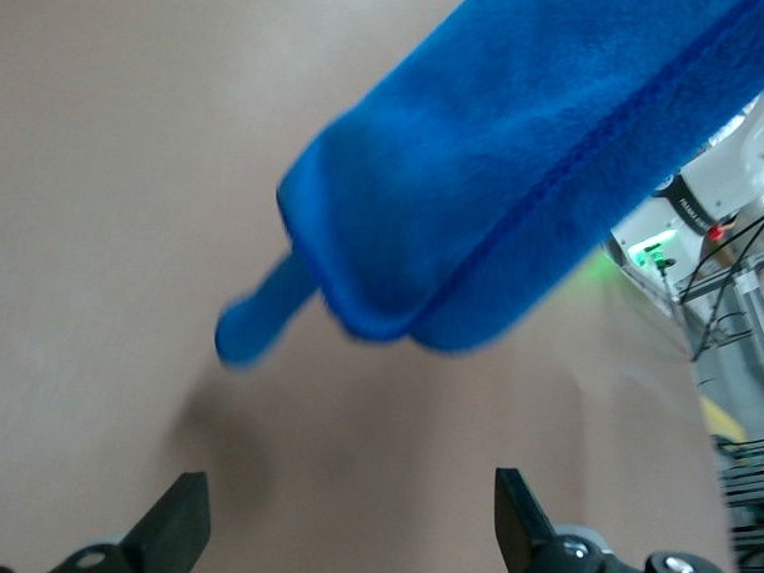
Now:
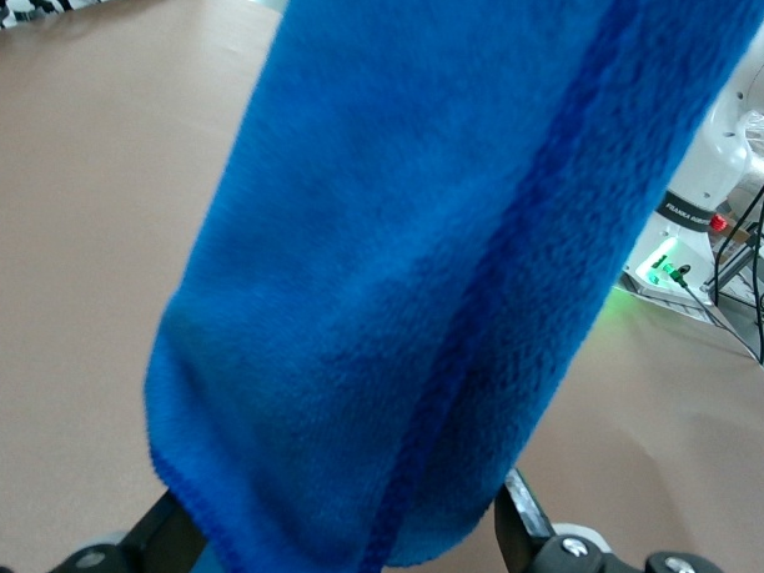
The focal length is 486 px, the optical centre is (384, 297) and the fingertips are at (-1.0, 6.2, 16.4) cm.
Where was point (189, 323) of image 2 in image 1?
[355, 127]
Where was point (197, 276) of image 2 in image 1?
[377, 93]
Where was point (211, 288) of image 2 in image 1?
[384, 104]
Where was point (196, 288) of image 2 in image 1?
[373, 102]
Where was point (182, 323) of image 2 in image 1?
[348, 127]
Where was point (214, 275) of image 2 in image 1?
[390, 94]
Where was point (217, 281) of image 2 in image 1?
[392, 99]
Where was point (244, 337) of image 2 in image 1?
[401, 138]
